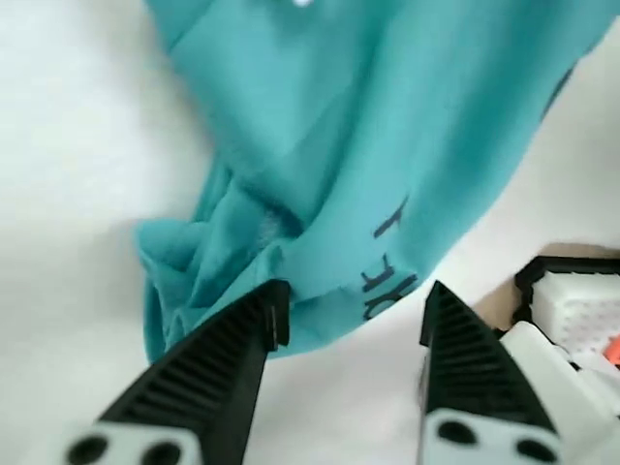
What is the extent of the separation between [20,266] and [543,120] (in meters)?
0.19

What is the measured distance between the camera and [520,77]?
130 mm

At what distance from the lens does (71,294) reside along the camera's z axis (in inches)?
6.24

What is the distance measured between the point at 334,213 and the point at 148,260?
0.215ft

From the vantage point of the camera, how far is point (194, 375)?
3.63 inches

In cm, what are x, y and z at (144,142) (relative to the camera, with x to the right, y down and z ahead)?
(-5.1, -2.8, 13.6)

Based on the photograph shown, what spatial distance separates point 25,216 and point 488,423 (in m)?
0.14

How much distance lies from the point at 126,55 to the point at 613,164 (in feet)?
0.62

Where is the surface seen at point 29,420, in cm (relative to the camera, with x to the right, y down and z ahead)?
(-11.8, 7.9, 18.4)

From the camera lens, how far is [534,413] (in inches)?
3.12

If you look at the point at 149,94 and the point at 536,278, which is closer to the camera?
the point at 149,94

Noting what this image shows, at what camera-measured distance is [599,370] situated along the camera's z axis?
0.21 m

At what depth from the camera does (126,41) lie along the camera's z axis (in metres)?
0.12

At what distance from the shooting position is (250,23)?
117 millimetres

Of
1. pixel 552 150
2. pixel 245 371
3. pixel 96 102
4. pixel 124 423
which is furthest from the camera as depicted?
pixel 552 150

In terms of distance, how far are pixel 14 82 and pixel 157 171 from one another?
4.4 cm

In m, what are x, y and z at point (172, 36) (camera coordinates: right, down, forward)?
(-0.036, -0.052, 0.117)

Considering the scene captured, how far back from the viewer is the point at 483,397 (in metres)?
0.08

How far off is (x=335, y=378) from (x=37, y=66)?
0.576 ft

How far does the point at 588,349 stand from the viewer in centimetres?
22.1

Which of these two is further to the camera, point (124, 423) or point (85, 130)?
point (85, 130)

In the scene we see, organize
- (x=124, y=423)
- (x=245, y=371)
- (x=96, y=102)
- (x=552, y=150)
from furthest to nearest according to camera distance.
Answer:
1. (x=552, y=150)
2. (x=96, y=102)
3. (x=245, y=371)
4. (x=124, y=423)

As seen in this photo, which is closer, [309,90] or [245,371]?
[245,371]
